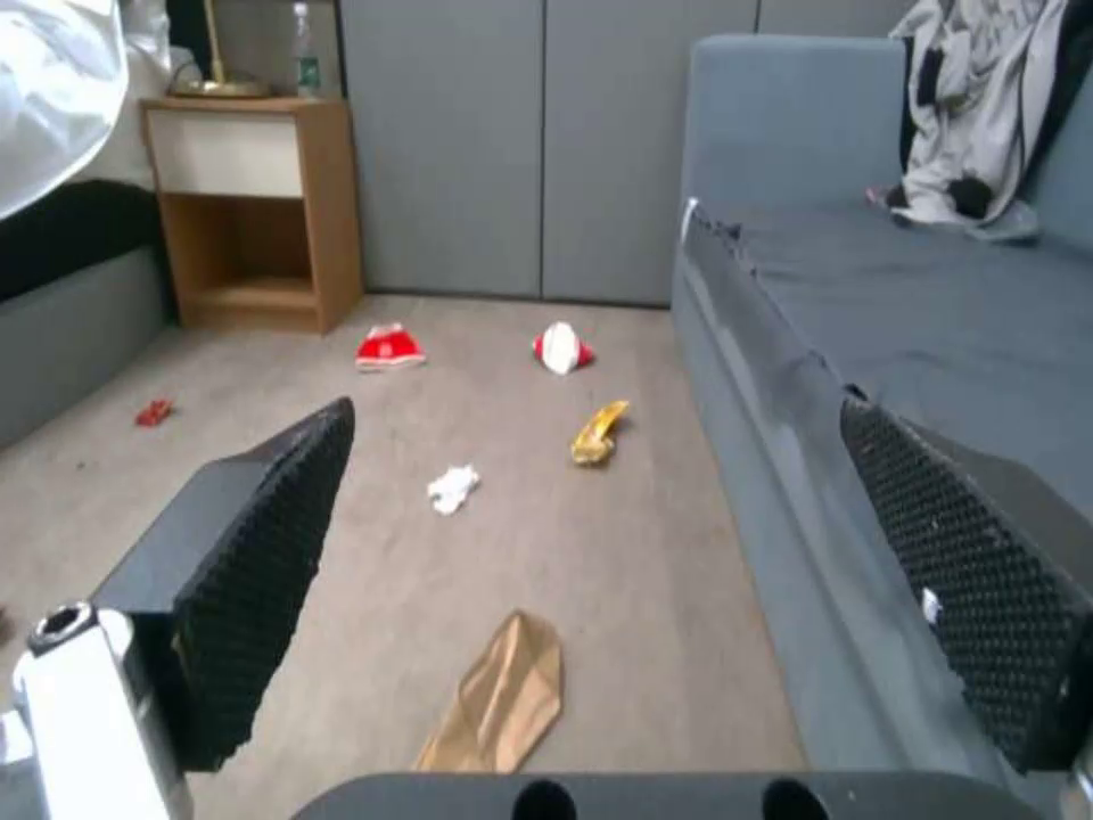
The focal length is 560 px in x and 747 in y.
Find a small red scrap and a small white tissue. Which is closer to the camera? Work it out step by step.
Small red scrap: at (157, 411), depth ≈ 110.9 cm
Small white tissue: at (450, 491), depth ≈ 93.2 cm
Depths: 93.2 < 110.9
Closer: small white tissue
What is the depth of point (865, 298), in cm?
67.4
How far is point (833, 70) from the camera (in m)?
1.30
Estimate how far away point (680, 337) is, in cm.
128.2
